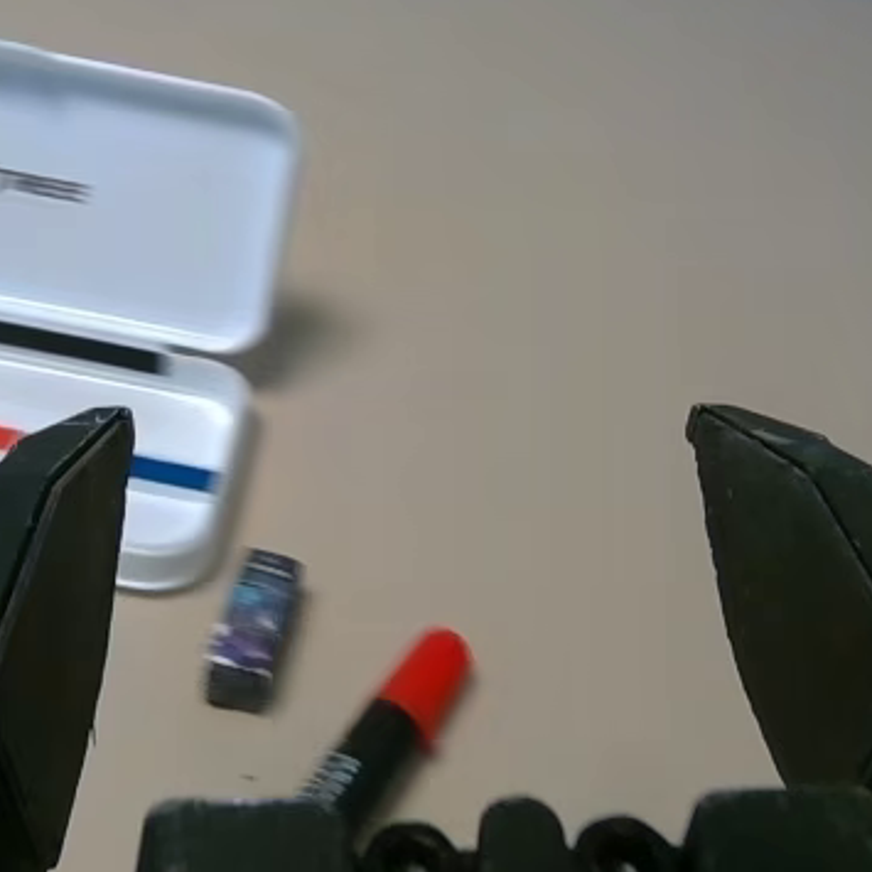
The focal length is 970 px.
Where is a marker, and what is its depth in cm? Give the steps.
Pixel: (404, 718)
Opposite edges: (368, 706), (420, 747)
Apparent span = √((420 - 368)² + (747 - 706)²) = 66 px
Actual span ≈ 1.6 cm
Distance = focal length · actual span / apparent span = 970 · 1.6 / 66 = 23.5 cm
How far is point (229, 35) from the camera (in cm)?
57.4
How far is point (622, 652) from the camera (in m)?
0.271
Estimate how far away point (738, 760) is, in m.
0.251
